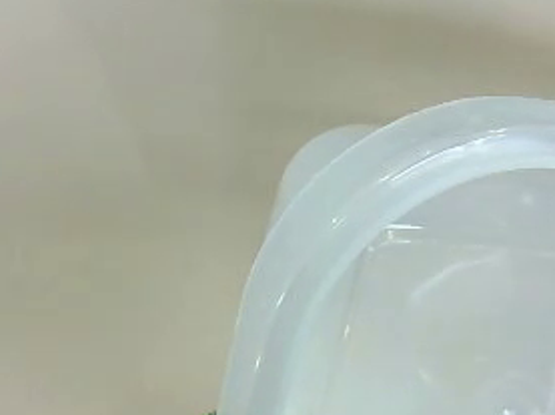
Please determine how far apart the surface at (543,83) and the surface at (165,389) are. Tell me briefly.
The distance from the surface at (543,83) to the surface at (165,389) is 24.1 cm.
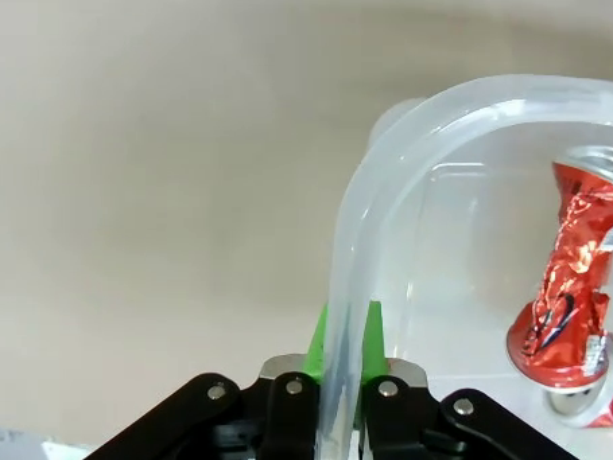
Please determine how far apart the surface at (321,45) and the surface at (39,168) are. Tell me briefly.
The distance from the surface at (321,45) to the surface at (39,168) is 23.2 cm.
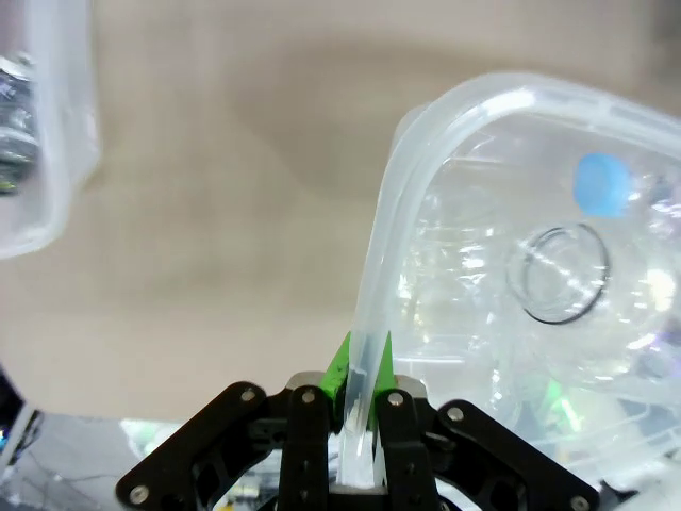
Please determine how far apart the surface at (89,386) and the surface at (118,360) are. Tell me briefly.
The distance from the surface at (89,386) to the surface at (118,360) is 7.2 cm.
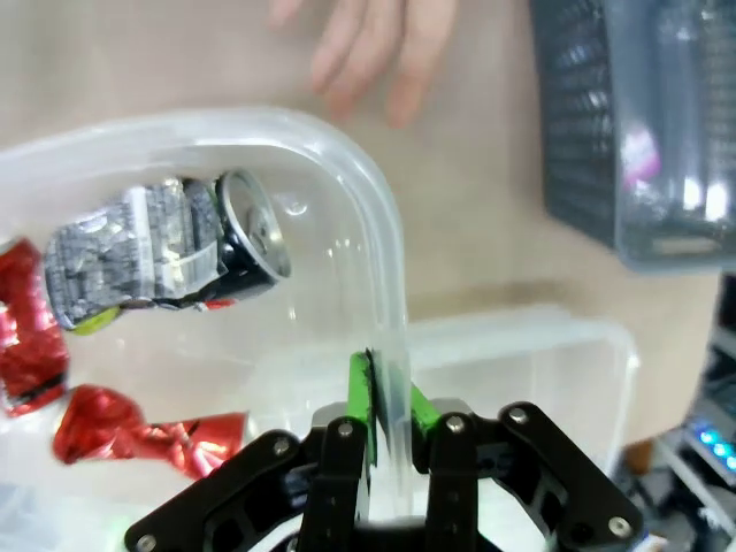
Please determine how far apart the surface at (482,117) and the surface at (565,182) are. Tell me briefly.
The distance from the surface at (482,117) to the surface at (565,182) is 8.5 cm.
